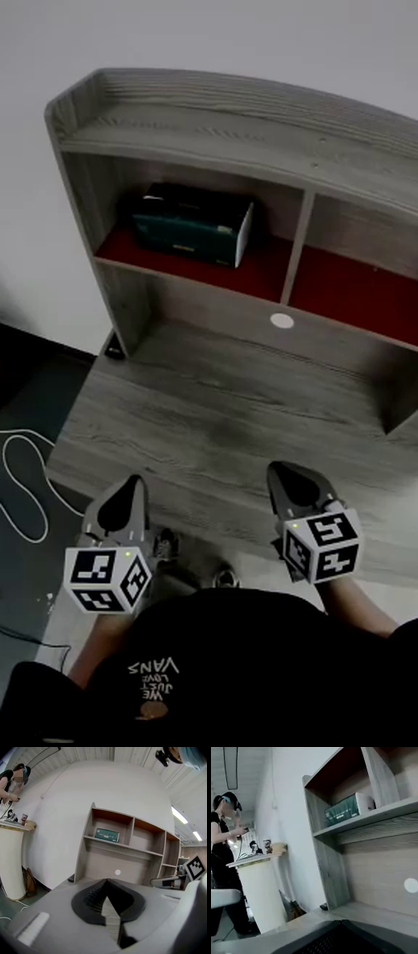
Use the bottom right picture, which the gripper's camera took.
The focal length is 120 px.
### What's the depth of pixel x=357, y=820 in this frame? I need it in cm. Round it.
29cm

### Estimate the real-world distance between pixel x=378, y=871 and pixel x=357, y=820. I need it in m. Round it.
0.22m

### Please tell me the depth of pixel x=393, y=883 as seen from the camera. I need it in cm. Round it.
34cm

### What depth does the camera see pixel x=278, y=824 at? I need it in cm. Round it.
148cm

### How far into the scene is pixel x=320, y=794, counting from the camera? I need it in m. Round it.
0.53m

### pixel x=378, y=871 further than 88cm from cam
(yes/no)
no

